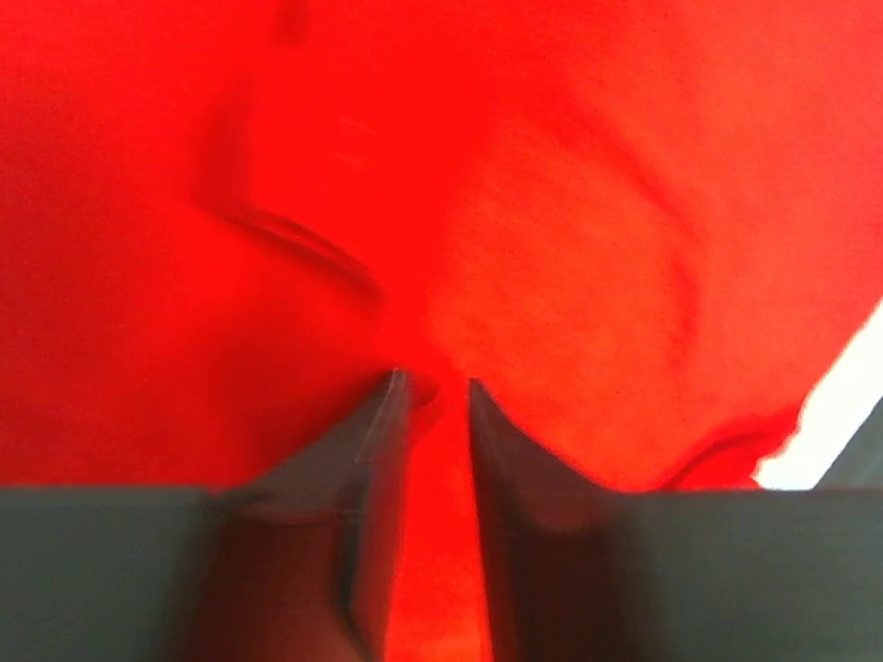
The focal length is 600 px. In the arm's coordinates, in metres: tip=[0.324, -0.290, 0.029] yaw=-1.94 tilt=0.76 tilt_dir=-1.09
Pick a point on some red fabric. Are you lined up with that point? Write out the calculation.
Red fabric: pixel (617, 184)
Spot straight below the gripper: (417, 375)
Gap right in the image ≈ 0.066 m
Gap up in the image ≈ 0.045 m
Image right, in the arm's axes = (cos(yaw), sin(yaw)) = (cos(-1.94), sin(-1.94)) = (-0.361, -0.933)
Image up, in the arm's axes = (-sin(yaw), cos(yaw)) = (0.933, -0.361)
Move = gap right * image right + gap up * image up = 0.066 * (-0.361, -0.933) + 0.045 * (0.933, -0.361) = (0.018, -0.078) m
New position = tip + move = (0.324, -0.290) + (0.018, -0.078) = (0.342, -0.368) m
Length of the move = sqrt(0.018^2 + (-0.078)^2) = 0.080 m
Lined up (within 0.02 m)? 0.080 >= 0.02, so no
